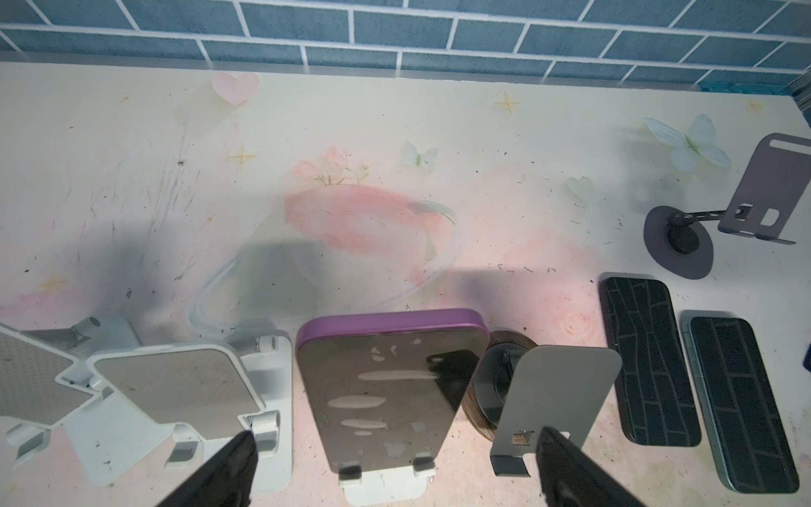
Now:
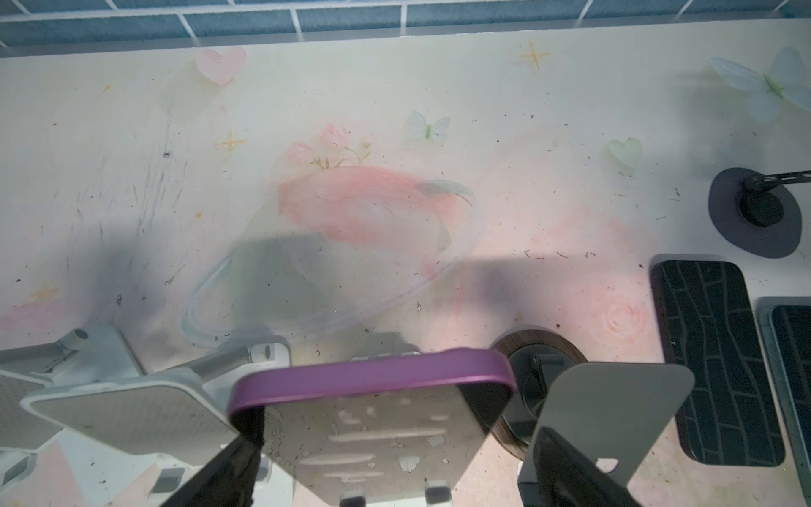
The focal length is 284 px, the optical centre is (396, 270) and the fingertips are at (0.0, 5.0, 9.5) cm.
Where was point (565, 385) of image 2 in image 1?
[526, 365]
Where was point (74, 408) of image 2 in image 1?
[128, 369]
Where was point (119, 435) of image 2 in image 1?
[156, 399]
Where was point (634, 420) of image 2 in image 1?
[580, 395]
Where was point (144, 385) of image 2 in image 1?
[196, 348]
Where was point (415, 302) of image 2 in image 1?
[404, 304]
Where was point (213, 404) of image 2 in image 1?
[246, 372]
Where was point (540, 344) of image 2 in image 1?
[509, 342]
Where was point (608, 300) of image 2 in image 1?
[565, 308]
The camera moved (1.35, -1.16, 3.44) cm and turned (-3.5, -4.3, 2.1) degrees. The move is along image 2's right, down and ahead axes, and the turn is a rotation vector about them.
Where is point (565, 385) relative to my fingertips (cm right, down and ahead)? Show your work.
Same point in image 1: (526, 365)
Lens distortion: small
With the camera's turn undone = (526, 365) rotated by (3.5, 4.3, -2.1) degrees = (553, 344)
Shift in y = 344 − 385 = -41 px
Pixels from centre = 344 − 270 = 74 px
Depth = (focal length × move down − pixels from centre × move ahead) / shift = (284 × (-1.16) − 74 × 3.44) / (-41) = (-329.44 − 254.56) / (-41) = -584 / (-41) = 14.2 cm
Right of the camera ≈ 8.5 cm
Down from the camera ≈ 5.3 cm
From the fingertips = (right, down, depth) − fingertips = (8.5, 5.3, 14.2) − (0.0, 5.0, 9.5) = (8.5, 0.3, 4.7) cm
Between the fingers? no
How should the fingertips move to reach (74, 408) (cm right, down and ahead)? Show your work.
Same point in image 1: (128, 369)
Lens distortion: small
With the camera's turn undone = (128, 369) rotated by (3.5, 4.3, -2.1) degrees = (173, 353)
Shift in x = 173 − 74 = 99 px
Pixels from centre = 173 − 396 = -223 px
Depth = (focal length × move right − pixels from centre × move ahead) / shift = (284 × 1.35 − (-223) × 3.44) / 99 = (383.4 − (-767.12)) / 99 = 1150.52 / 99 = 11.6 cm
Right of the camera ≈ -13.2 cm
Down from the camera ≈ 5.2 cm
From the fingertips = (right, down, depth) − fingertips = (-13.2, 5.2, 11.6) − (0.0, 5.0, 9.5) = (-13.2, 0.2, 2.1) cm
Between the fingers? no
